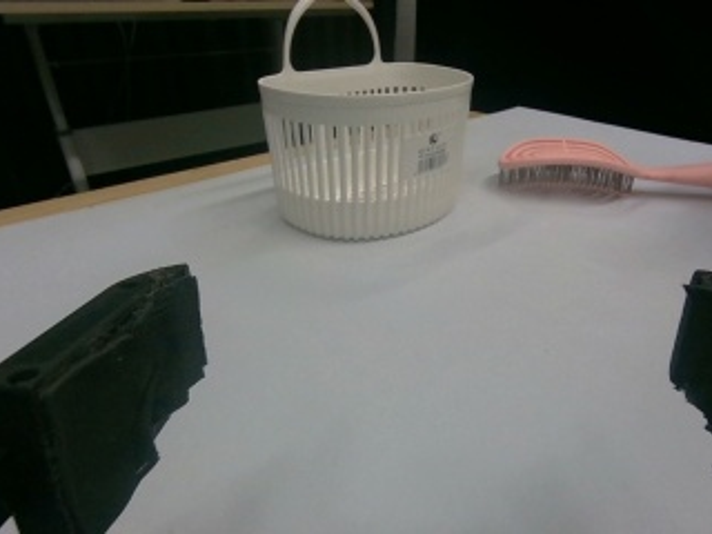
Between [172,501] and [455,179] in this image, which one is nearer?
[172,501]

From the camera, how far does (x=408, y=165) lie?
322 mm

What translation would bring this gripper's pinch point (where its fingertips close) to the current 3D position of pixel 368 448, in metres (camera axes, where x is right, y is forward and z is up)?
(-0.012, 0.078, -0.064)

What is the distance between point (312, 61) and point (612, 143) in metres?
2.000

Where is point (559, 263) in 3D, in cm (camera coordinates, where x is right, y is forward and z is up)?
(13.6, 31.3, 0.2)

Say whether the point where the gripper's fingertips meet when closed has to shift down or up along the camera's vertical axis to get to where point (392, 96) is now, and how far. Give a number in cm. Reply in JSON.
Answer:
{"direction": "up", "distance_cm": 11.1}

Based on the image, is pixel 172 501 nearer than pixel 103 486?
No

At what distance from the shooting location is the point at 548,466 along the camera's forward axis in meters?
0.180

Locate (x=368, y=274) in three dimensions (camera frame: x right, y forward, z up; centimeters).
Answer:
(0.8, 30.6, -0.5)

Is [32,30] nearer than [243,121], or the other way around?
[32,30]

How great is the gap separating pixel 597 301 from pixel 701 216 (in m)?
0.183

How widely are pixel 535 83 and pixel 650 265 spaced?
1044mm

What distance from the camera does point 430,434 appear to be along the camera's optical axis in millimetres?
195

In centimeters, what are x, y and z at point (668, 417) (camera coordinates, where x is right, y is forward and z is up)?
(13.4, 19.7, -6.4)

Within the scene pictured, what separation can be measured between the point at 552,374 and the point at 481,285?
82 millimetres

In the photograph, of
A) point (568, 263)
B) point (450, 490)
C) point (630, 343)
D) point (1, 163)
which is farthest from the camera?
point (1, 163)

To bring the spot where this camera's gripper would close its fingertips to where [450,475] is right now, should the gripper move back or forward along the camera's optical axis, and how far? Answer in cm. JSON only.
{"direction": "forward", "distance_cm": 6.6}

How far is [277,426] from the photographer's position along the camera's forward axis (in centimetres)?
20.3

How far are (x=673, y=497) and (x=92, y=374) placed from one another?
7.60 inches

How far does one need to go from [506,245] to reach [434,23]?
1.399 meters

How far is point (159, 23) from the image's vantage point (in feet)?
5.529

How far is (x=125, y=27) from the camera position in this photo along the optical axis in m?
1.631

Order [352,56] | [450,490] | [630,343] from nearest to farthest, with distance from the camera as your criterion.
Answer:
[450,490] → [630,343] → [352,56]

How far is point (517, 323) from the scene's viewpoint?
10.12 inches

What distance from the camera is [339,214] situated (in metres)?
0.334

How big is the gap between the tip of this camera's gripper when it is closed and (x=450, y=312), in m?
0.161

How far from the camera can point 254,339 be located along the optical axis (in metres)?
0.253
